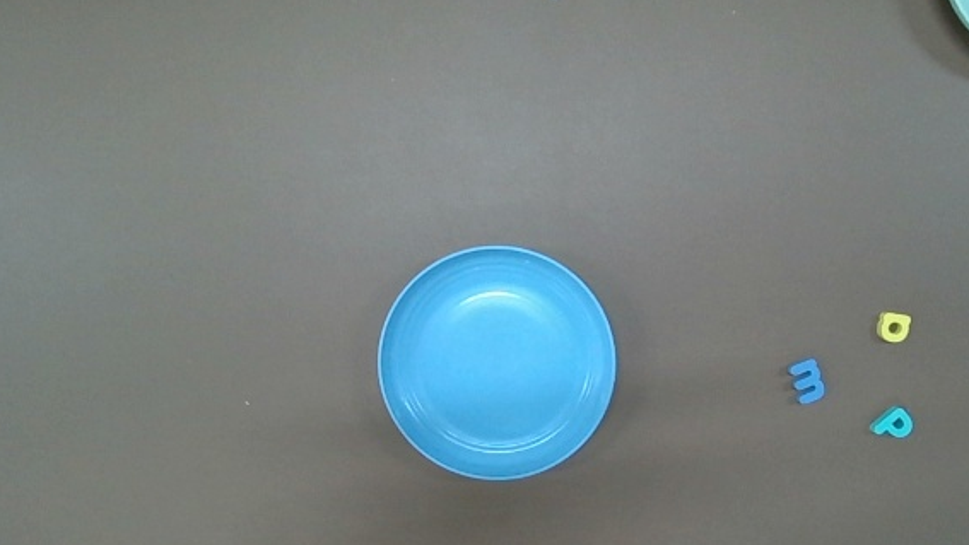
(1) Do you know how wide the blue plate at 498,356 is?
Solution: 19.6 centimeters
